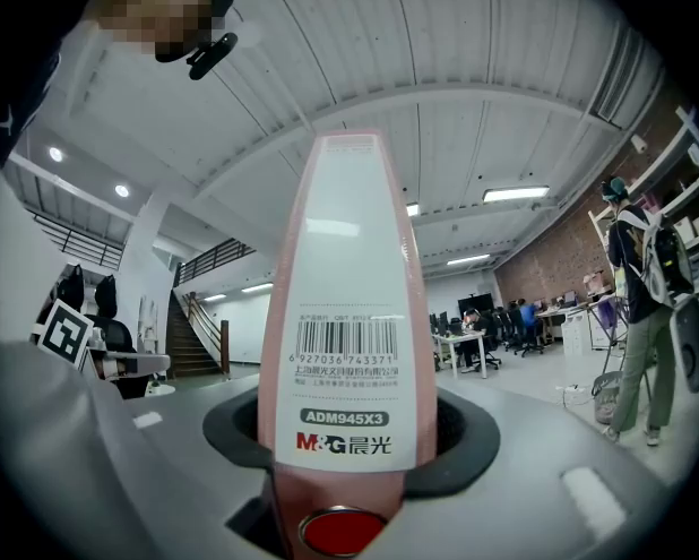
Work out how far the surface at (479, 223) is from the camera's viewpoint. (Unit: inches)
Roughly 119.1 in.

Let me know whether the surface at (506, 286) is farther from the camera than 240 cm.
yes

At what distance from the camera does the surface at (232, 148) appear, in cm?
135.2 cm or so.

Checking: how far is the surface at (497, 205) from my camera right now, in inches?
Looks like 93.7 in.

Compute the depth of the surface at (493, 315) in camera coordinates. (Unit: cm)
That's 267.3 cm.

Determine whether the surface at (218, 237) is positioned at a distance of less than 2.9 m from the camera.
no

